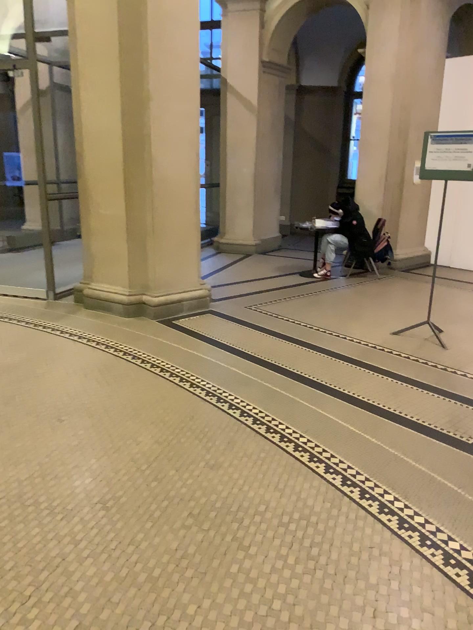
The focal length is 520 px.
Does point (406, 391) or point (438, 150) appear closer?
point (406, 391)

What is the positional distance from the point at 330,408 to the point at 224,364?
1025 millimetres

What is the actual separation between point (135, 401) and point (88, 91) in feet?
10.4

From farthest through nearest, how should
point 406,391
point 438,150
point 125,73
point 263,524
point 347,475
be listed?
1. point 125,73
2. point 438,150
3. point 406,391
4. point 347,475
5. point 263,524

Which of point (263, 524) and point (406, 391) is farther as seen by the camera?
point (406, 391)

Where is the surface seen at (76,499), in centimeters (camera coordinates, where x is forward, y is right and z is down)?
(241, -73, 88)

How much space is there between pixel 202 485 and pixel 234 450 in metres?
0.36

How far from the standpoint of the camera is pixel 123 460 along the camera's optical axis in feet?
8.98

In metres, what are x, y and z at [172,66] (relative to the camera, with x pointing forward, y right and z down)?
(4.84, -0.58, -2.24)

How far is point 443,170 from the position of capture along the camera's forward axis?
176 inches

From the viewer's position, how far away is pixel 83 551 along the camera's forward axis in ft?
6.86

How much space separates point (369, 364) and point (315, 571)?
7.54ft

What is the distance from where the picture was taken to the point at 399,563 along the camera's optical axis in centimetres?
206

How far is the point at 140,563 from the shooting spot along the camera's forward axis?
6.66ft

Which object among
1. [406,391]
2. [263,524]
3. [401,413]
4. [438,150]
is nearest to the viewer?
[263,524]

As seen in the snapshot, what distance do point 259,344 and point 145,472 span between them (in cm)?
208

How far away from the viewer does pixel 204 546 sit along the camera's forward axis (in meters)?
2.13

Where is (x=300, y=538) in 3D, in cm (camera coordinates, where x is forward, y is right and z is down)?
(219, 27, 97)

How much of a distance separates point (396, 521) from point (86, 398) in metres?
2.06

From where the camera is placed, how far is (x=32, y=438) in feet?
9.63

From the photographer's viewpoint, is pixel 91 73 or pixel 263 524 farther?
pixel 91 73

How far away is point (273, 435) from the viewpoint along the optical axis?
119 inches

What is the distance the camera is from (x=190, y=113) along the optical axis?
16.3ft
